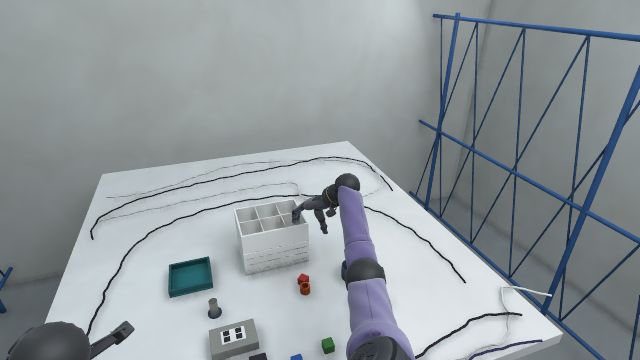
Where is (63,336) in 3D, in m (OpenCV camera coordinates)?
(-0.266, 0.162, 0.375)

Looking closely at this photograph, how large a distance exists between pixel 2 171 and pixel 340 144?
181.7 centimetres

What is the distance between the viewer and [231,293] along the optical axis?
1128mm

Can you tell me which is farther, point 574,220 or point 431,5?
point 431,5

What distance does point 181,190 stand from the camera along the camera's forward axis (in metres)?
1.698

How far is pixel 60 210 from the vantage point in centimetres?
208.1

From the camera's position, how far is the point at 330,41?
216.8cm

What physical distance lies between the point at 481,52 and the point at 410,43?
0.586 metres

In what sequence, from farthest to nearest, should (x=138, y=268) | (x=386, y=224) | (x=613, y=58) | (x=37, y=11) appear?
1. (x=613, y=58)
2. (x=37, y=11)
3. (x=386, y=224)
4. (x=138, y=268)

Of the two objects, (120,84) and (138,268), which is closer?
(138,268)

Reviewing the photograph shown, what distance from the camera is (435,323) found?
3.373 feet

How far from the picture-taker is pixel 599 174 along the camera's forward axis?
1.485 meters

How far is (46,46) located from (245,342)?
1.721 metres

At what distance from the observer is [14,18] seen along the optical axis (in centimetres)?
164.1

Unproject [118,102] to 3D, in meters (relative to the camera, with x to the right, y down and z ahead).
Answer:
(-1.075, -0.413, 1.934)

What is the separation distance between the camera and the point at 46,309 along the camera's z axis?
201.4 centimetres

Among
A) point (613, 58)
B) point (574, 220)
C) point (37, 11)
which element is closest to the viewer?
point (37, 11)

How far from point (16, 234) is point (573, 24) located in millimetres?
3273

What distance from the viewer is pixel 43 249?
7.048 feet

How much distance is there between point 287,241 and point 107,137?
140.0 centimetres

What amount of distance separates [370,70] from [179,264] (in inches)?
66.84

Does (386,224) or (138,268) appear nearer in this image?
(138,268)

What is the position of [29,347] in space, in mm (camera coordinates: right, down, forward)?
(-287, 166, 358)
